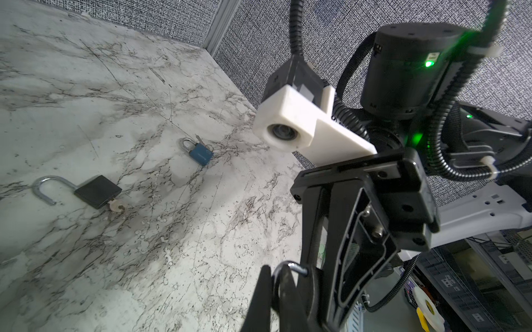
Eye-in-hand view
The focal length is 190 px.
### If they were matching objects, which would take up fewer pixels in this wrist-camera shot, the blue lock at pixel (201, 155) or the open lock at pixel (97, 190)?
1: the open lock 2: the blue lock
2

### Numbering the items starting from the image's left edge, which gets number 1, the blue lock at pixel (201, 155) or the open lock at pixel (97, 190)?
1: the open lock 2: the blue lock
1

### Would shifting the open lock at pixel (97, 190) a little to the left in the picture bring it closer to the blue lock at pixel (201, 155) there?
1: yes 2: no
2

